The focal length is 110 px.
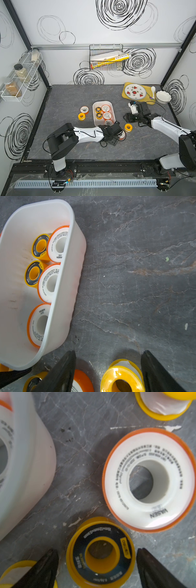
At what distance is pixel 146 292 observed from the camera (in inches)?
6.59

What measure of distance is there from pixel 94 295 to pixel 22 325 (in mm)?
177

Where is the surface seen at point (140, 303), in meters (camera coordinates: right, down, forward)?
(0.067, 0.014, 0.168)

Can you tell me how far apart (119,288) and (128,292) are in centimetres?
1.5

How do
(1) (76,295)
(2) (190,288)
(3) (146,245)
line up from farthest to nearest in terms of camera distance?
1. (1) (76,295)
2. (3) (146,245)
3. (2) (190,288)

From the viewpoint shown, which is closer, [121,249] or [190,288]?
[190,288]

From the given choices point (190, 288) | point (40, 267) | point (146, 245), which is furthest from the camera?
point (40, 267)

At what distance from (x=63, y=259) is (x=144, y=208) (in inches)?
6.65

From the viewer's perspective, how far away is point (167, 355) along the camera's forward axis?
0.143 metres

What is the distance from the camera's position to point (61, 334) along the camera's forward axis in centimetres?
17.9

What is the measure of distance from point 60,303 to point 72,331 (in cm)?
7.0

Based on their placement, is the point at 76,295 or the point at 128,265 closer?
the point at 128,265

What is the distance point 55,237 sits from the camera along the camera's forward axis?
0.742 feet

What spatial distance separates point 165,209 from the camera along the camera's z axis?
17.6cm

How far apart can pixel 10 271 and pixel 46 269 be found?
7.5 centimetres

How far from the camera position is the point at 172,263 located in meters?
0.159

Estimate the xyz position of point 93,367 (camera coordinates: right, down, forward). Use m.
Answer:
(-0.006, 0.112, 0.181)

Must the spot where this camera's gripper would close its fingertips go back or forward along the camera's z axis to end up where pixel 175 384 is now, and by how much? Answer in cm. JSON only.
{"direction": "back", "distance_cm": 3.8}

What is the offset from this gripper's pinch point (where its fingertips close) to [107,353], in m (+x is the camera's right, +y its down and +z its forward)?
(0.006, 0.039, 0.081)

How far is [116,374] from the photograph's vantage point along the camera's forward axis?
14.3cm

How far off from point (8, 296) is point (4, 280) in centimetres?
2.8

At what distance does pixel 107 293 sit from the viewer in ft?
0.632

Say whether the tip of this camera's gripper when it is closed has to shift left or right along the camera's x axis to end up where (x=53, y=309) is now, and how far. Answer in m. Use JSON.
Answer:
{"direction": "left", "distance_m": 0.066}

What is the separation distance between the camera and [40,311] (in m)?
0.211

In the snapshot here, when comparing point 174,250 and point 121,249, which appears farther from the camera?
point 121,249

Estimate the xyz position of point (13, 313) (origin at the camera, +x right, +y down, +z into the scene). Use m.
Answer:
(-0.173, 0.037, 0.242)

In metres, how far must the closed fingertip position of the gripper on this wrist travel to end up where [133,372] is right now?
0.069
